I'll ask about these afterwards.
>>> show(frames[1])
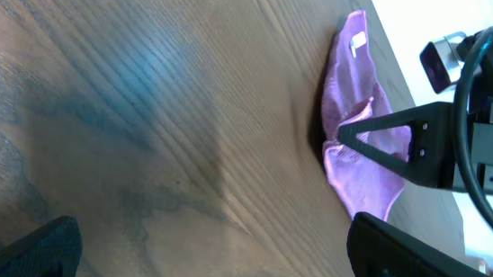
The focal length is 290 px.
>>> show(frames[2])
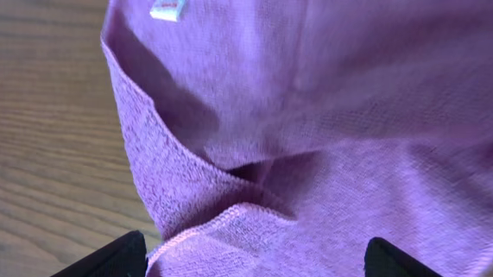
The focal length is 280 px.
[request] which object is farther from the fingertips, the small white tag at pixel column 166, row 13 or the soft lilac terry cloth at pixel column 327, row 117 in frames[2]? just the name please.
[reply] The small white tag.
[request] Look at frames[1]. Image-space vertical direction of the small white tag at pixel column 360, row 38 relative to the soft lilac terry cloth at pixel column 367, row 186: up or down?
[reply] Up.
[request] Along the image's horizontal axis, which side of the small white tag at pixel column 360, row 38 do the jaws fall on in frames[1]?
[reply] Left.
